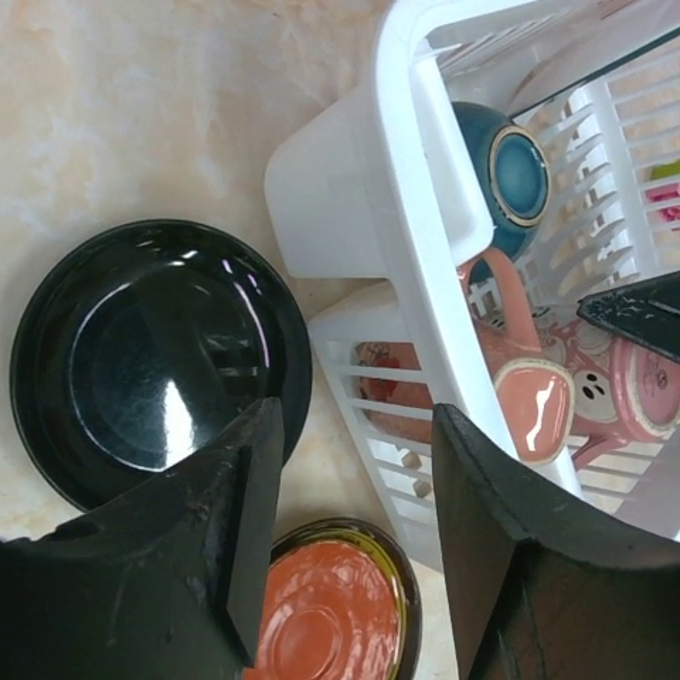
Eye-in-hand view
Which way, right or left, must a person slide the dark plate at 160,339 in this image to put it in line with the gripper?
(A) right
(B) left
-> A
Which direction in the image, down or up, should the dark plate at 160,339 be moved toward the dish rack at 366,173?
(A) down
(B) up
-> B
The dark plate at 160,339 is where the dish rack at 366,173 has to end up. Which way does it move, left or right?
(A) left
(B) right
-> A
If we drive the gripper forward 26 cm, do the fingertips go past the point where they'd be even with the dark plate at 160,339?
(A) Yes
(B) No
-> A
